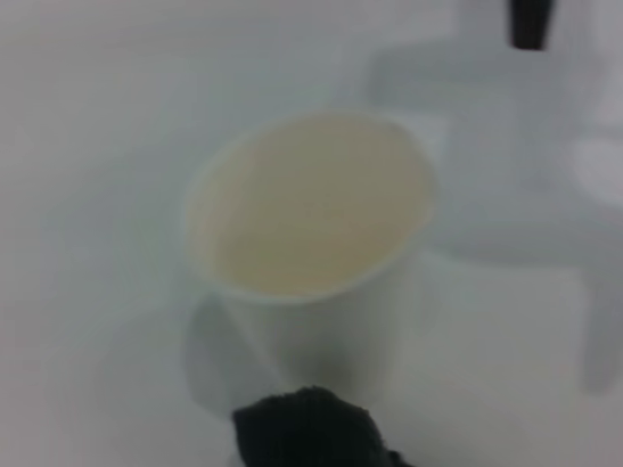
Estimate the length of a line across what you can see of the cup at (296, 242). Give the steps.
Physical size ≈ 6.5 cm
Edge pixels: (185, 213), (406, 272)
Size in the image = √((406 − 185)² + (272 − 213)²) = 229 px
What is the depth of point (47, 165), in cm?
36.0
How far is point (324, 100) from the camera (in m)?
0.342
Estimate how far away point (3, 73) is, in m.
0.424
